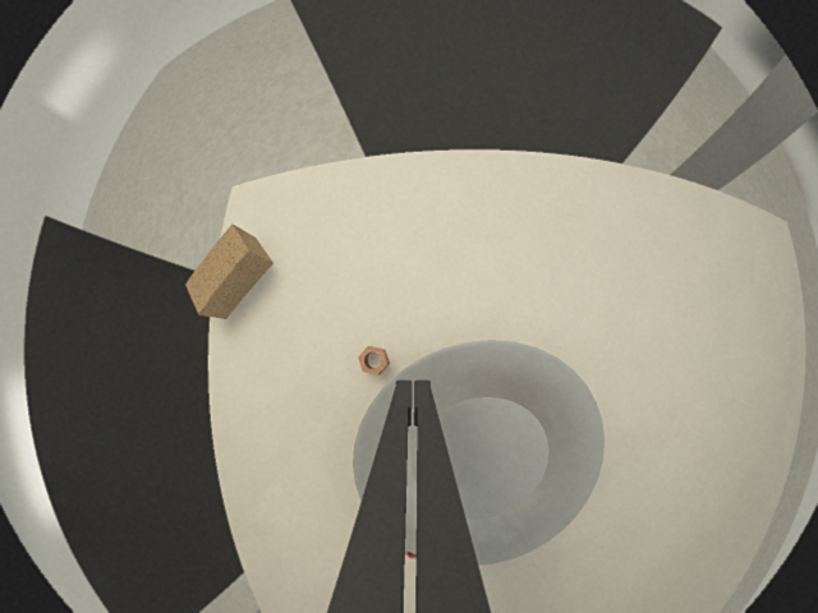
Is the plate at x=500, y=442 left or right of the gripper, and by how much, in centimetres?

Right 5.4 centimetres

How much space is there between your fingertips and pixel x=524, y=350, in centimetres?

~6.8 centimetres

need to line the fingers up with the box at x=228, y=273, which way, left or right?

Left

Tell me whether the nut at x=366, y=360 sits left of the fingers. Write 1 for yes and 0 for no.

1

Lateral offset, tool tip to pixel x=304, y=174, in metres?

Left 0.089 metres

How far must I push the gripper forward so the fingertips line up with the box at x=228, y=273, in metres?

~0.065 metres

